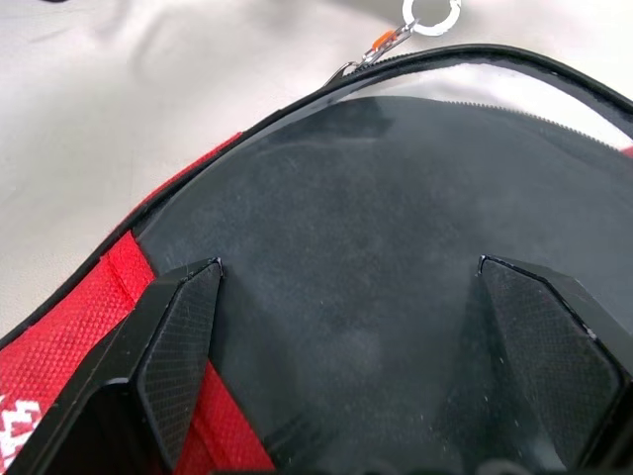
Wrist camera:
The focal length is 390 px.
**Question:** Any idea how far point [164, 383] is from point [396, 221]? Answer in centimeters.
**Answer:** 7.5

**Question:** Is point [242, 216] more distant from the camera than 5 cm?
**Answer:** yes

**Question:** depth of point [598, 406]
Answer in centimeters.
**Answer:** 6.0

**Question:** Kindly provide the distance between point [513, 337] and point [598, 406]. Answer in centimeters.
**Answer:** 2.6

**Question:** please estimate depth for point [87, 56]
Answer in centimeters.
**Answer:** 18.5

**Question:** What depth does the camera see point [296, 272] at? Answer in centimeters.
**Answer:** 10.7

